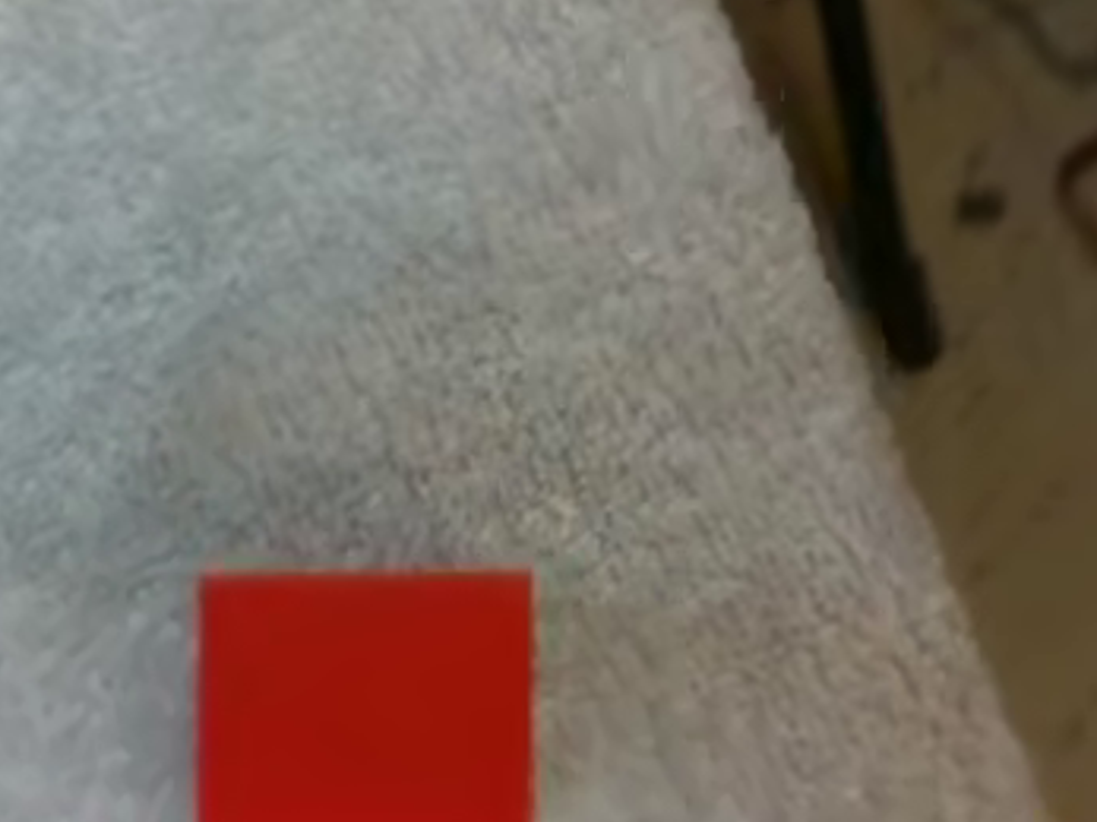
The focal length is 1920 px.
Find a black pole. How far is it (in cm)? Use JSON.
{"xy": [845, 64], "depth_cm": 92.6}
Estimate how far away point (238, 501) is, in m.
0.264
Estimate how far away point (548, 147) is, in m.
0.269
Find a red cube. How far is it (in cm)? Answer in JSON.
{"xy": [368, 741], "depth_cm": 22.3}
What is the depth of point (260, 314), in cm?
26.6
